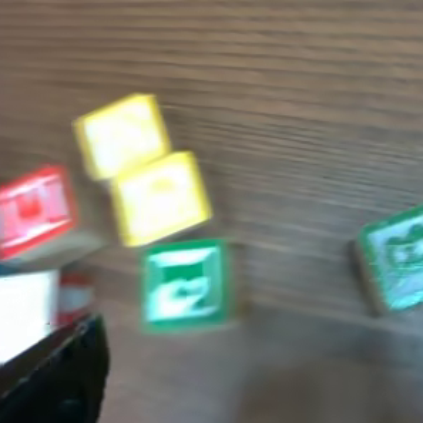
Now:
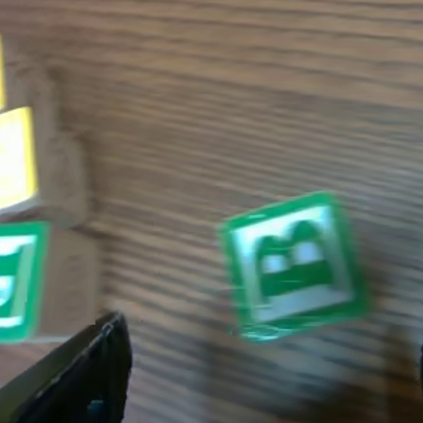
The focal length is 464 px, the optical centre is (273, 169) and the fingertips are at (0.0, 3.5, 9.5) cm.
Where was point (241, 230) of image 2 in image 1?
[372, 233]
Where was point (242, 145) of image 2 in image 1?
[339, 170]
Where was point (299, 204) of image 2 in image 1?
[413, 213]
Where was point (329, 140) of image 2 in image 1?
[405, 163]
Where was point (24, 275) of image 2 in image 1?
[217, 275]
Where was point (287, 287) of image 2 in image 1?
[410, 272]
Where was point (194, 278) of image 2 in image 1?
[315, 274]
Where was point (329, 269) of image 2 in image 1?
out of view
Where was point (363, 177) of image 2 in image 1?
out of view
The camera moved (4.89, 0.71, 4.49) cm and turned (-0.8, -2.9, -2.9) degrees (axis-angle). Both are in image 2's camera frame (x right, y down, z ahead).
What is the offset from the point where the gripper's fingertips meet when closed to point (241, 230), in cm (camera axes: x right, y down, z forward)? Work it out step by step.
Same point in image 1: (372, 233)
Lens distortion: small
Corrected for the turn = (372, 233) rotated by (0.8, 2.9, 2.9) degrees = (393, 233)
Parallax in x = 393 − 241 = 152 px
Pixels from centre = 393 − 273 = 120 px
Depth = (focal length × move right − pixels from centre × move ahead) ÷ parallax = (464 × 4.89 − 120 × 4.49) ÷ 152 = (2268.96 − 538.8) ÷ 152 = 1730.16 ÷ 152 = 11.4 cm
Right of the camera = (x − centre x) × depth ÷ focal length = (241 − 273) × 11.4 ÷ 464 = -0.8 cm
Down from the camera = (y − centre y) × depth ÷ focal length = (230 − 169) × 11.4 ÷ 464 = 1.5 cm
From the fingertips = (right, down, depth) − fingertips = (-0.8, 1.5, 11.4) − (0.0, 3.5, 9.5) = (-0.8, -2.0, 1.9) cm
Is that point where the fingertips would close? no
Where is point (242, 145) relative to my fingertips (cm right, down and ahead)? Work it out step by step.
Same point in image 1: (339, 170)
Lens distortion: small
Corrected for the turn = (339, 170) rotated by (0.8, 2.9, 2.9) degrees = (363, 167)
Parallax in x = 363 − 242 = 121 px
Pixels from centre = 363 − 273 = 90 px
Depth = (focal length × move right − pixels from centre × move ahead) ÷ parallax = (464 × 4.89 − 90 × 4.49) ÷ 121 = (2268.96 − 404.1) ÷ 121 = 1864.86 ÷ 121 = 15.4 cm
Right of the camera = (x − centre x) × depth ÷ focal length = (242 − 273) × 15.4 ÷ 464 = -1.0 cm
Down from the camera = (y − centre y) × depth ÷ focal length = (145 − 169) × 15.4 ÷ 464 = -0.8 cm
From the fingertips = (right, down, depth) − fingertips = (-1.0, -0.8, 15.4) − (0.0, 3.5, 9.5) = (-1.0, -4.3, 5.9) cm
Is that point where the fingertips would close? no
